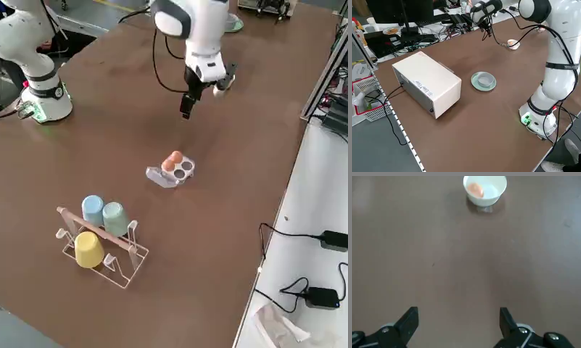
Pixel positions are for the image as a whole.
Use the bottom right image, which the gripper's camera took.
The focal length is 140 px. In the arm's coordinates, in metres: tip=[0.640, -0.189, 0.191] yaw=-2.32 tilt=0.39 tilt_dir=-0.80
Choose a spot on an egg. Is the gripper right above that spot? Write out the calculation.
Egg: at (476, 189)
Spot straight below the gripper: (463, 305)
Gap right in the picture ~ 0.035 m
Gap up in the picture ~ 0.309 m
Picture right, in the arm's axes = (cos(yaw), sin(yaw)) = (cos(-2.32), sin(-2.32)) = (-0.681, -0.732)
Picture up, in the arm's axes = (-sin(yaw), cos(yaw)) = (0.732, -0.681)
Move = gap right * picture right + gap up * picture up = 0.035 * (-0.681, -0.732) + 0.309 * (0.732, -0.681) = (0.202, -0.236) m
New position = tip + move = (0.640, -0.189) + (0.202, -0.236) = (0.842, -0.425) m
Length of the move = sqrt(0.202**2 + (-0.236)**2) = 0.311 m
Lined up (within 0.02 m)? 0.311 >= 0.02, so no
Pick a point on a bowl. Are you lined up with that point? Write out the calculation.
Bowl: at (485, 190)
Spot straight below the gripper: (463, 305)
Gap right in the picture ~ 0.063 m
Gap up in the picture ~ 0.322 m
Picture right, in the arm's axes = (cos(yaw), sin(yaw)) = (cos(-2.32), sin(-2.32)) = (-0.681, -0.732)
Picture up, in the arm's axes = (-sin(yaw), cos(yaw)) = (0.732, -0.681)
Move = gap right * picture right + gap up * picture up = 0.063 * (-0.681, -0.732) + 0.322 * (0.732, -0.681) = (0.193, -0.265) m
New position = tip + move = (0.640, -0.189) + (0.193, -0.265) = (0.833, -0.454) m
Length of the move = sqrt(0.193**2 + (-0.265)**2) = 0.328 m
Lined up (within 0.02 m)? 0.328 >= 0.02, so no
